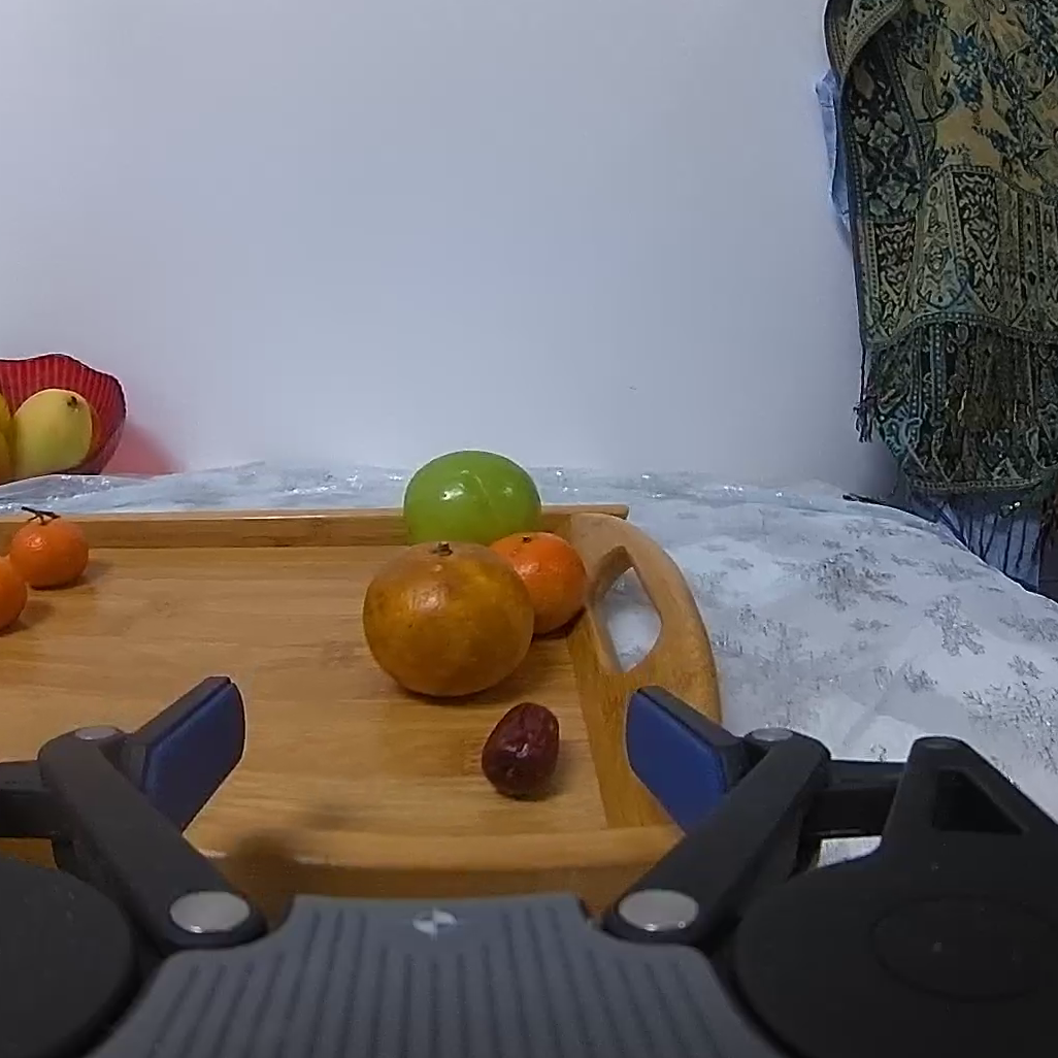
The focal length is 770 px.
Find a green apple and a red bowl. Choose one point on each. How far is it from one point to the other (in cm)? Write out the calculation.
Green apple: at (470, 495), depth ≈ 30.7 cm
Red bowl: at (107, 405), depth ≈ 65.2 cm
Difference across the image ≈ 32.7 cm
Depth difference = 65.2 − 30.7 = 34.5 cm
Total distance = √(difference across the image² + depth difference²) = √(32.7² + 34.5²) = 47.5 cm
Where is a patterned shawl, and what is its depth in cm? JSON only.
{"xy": [1045, 189], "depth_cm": 50.6}
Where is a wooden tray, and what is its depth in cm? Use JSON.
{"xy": [303, 806], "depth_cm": 19.1}
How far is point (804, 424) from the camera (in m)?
0.695
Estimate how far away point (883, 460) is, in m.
0.693
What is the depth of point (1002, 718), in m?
0.214
